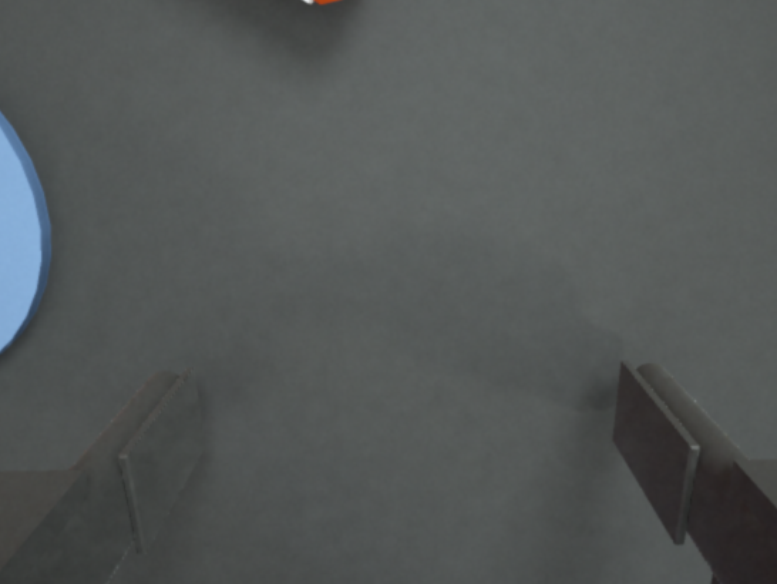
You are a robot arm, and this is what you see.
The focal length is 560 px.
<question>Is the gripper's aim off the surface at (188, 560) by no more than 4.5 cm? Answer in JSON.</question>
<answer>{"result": false}</answer>
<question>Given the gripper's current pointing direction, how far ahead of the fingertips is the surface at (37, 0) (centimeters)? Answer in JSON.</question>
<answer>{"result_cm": 1.2}</answer>
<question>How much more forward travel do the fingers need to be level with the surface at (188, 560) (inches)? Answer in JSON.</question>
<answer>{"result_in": 0.3}</answer>
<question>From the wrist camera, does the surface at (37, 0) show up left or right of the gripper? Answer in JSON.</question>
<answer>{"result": "left"}</answer>
